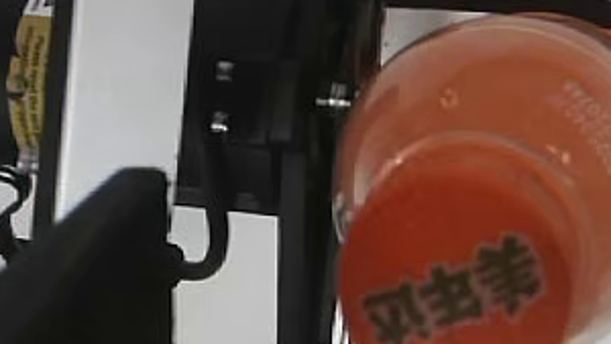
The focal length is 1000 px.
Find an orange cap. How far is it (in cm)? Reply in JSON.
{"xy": [457, 269], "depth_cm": 11.5}
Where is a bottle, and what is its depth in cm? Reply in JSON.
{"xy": [510, 178], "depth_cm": 12.1}
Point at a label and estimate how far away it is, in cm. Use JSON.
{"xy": [27, 76], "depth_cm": 25.4}
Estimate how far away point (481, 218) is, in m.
0.116
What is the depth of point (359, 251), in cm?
11.6
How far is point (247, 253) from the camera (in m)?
0.375
